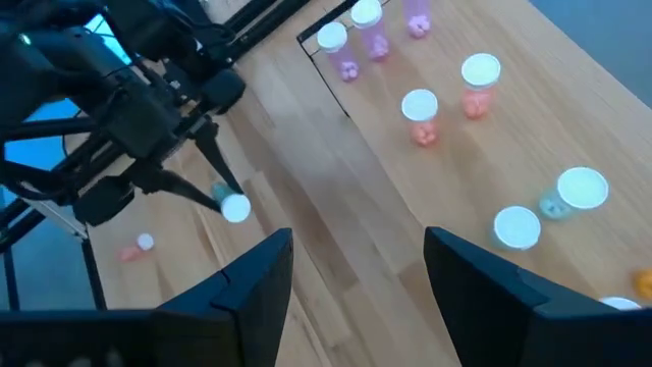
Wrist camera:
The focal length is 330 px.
- How is the orange bottle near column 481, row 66 positioned relative to the gripper's fingertips? Answer with x, y, z in mm, where the camera axes are x right, y down, z forward.
= (97, -103, 129)
